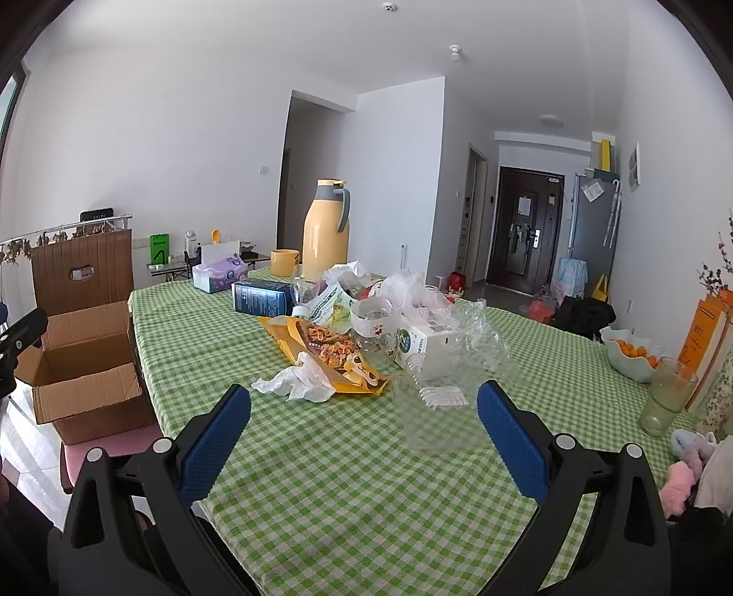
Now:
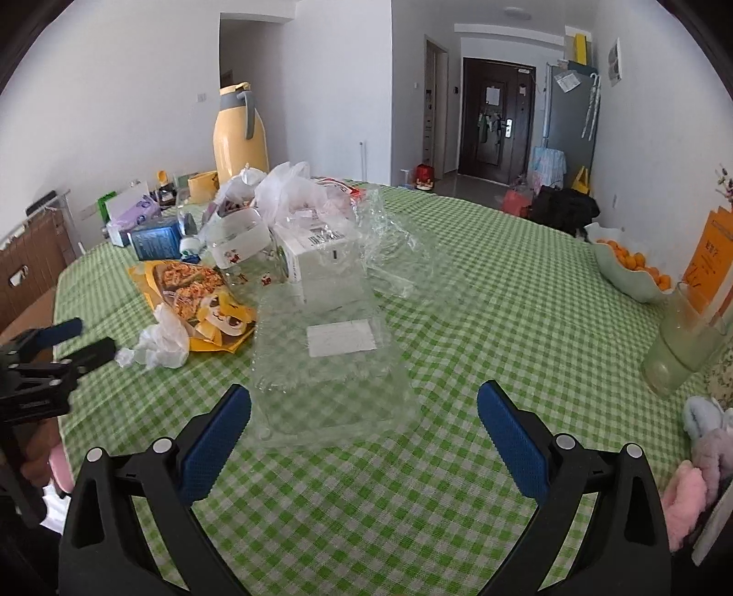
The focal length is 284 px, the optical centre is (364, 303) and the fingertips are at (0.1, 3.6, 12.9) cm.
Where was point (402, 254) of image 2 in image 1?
[492, 344]
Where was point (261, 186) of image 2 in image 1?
[385, 283]
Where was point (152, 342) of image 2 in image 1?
[297, 379]
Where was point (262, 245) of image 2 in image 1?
[397, 326]
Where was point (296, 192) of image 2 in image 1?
[416, 293]
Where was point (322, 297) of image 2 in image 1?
[435, 367]
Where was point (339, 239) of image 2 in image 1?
[451, 330]
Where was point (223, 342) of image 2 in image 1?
[368, 388]
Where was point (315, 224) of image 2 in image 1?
[430, 318]
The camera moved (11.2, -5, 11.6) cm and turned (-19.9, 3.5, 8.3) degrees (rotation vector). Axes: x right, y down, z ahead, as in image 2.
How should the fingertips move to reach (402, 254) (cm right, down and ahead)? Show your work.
Match in image 1: (492, 344)
Lens distortion: too large to triangulate
Depth ≈ 24.1 cm
Right of the camera ≈ 3.3 cm
Down from the camera ≈ -4.3 cm
Offset = (right, down, depth) - fingertips = (3.3, -4.3, 24.1) - (0.1, 3.6, 12.9) = (3.2, -7.9, 11.2) cm
Between the fingers? no
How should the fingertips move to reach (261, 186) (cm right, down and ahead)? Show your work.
Match in image 1: (385, 283)
Lens distortion: too large to triangulate
Depth ≈ 29.3 cm
Right of the camera ≈ -12.0 cm
Down from the camera ≈ -13.6 cm
Offset = (right, down, depth) - fingertips = (-12.0, -13.6, 29.3) - (0.1, 3.6, 12.9) = (-12.1, -17.2, 16.4) cm
Between the fingers? no
